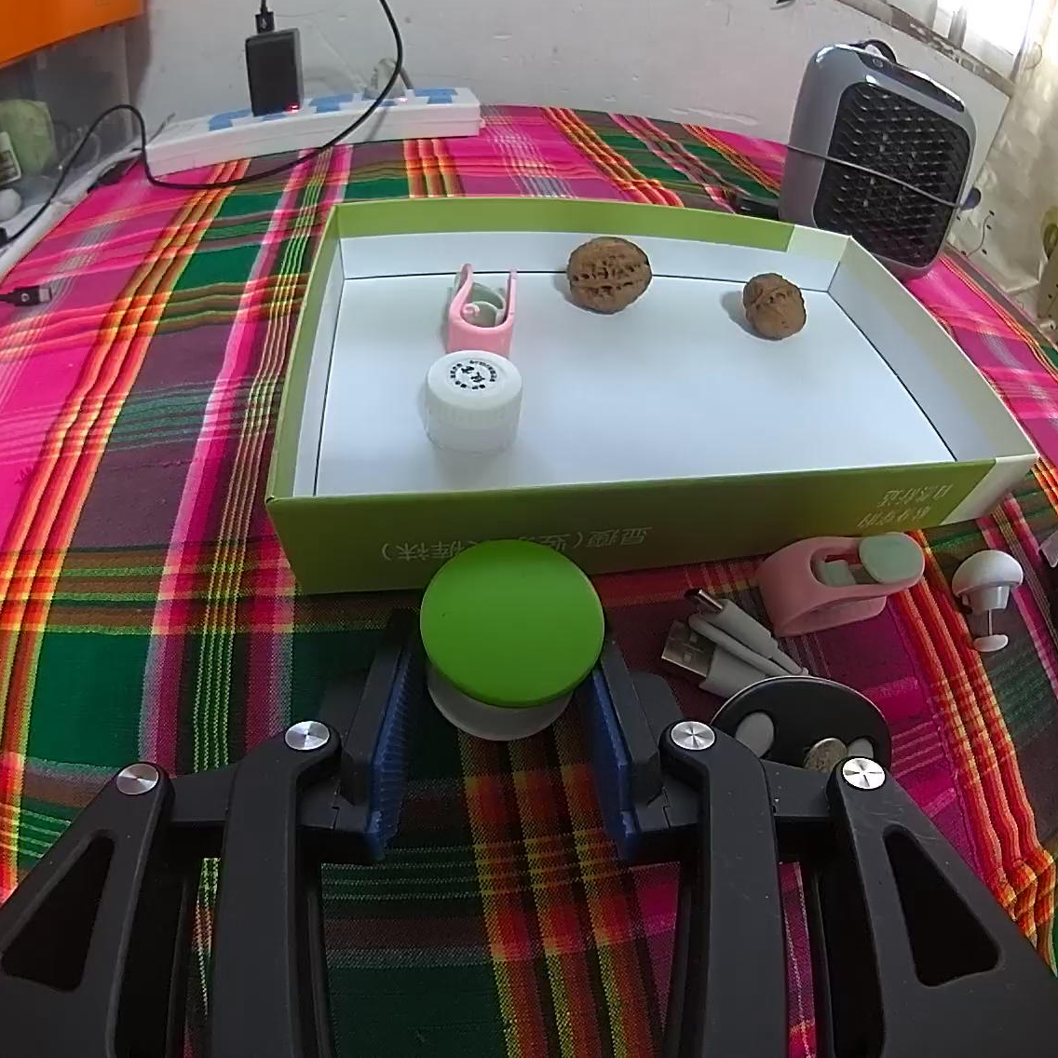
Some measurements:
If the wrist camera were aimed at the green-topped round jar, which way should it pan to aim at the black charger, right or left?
Left
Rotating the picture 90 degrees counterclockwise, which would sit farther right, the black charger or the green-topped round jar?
The green-topped round jar
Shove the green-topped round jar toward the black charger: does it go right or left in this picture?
Left
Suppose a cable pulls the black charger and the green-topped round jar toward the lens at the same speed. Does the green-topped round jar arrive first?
Yes
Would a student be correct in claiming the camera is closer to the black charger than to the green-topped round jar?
No
